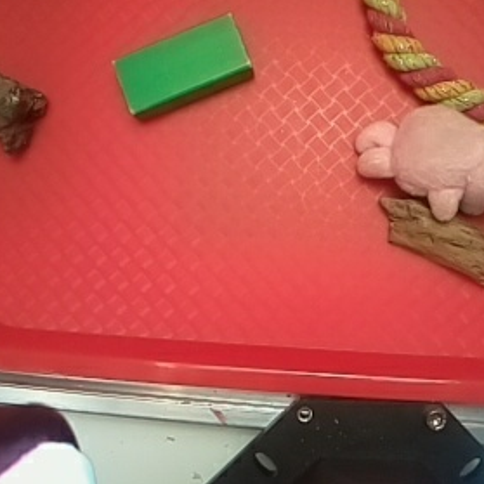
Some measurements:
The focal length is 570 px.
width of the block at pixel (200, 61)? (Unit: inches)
1.3 in
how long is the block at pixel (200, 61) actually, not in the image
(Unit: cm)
6.5 cm
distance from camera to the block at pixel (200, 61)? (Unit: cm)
28.6 cm
